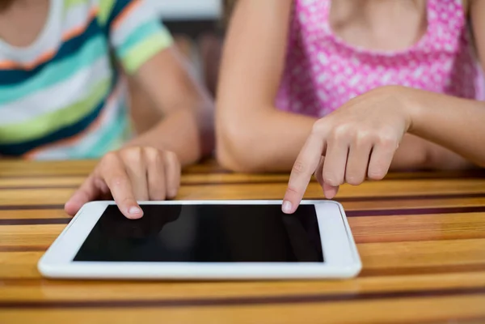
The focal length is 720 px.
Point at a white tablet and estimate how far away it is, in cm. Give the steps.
Pixel: (205, 241)
Endpoints: (50, 246), (353, 241)
Size in pixels = sqrt((353 - 50)**2 + (246 - 241)**2) = 303 px
Physical size ~ 20.3 cm
Depth = focal length * physical size / size in pixels = 720 * 20.3 / 303 = 48.2 cm
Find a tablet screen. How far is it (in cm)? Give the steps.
Pixel: (204, 234)
Endpoints: (86, 239), (318, 232)
Size in pixels = sqrt((318 - 86)**2 + (239 - 232)**2) = 232 px
Physical size ~ 16.0 cm
Depth = focal length * physical size / size in pixels = 720 * 16.0 / 232 = 49.7 cm
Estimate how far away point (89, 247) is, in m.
0.478
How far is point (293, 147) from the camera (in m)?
0.651
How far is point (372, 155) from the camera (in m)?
0.546
